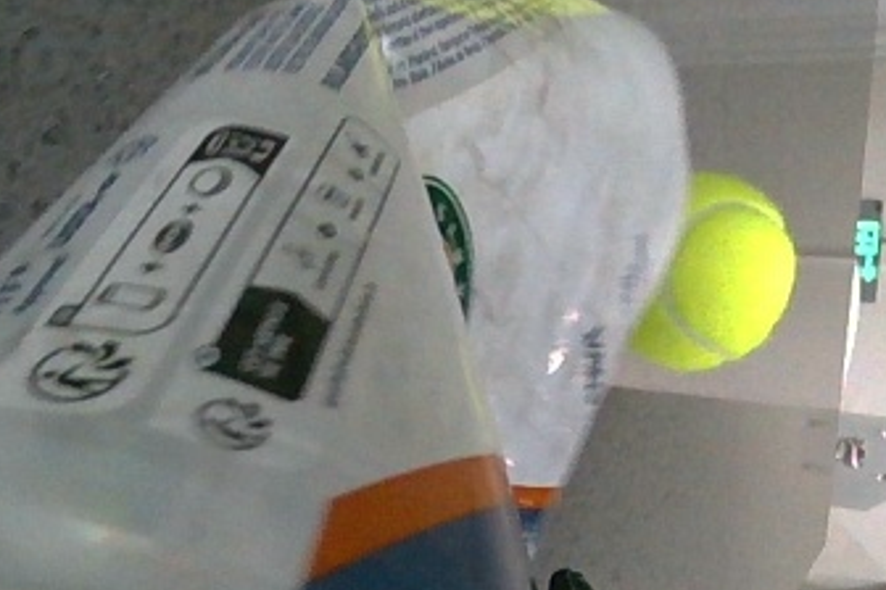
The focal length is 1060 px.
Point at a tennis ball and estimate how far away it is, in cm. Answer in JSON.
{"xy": [723, 298], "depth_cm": 33.5}
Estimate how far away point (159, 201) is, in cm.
9.8
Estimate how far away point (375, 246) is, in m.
0.098
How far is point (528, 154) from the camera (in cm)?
16.1
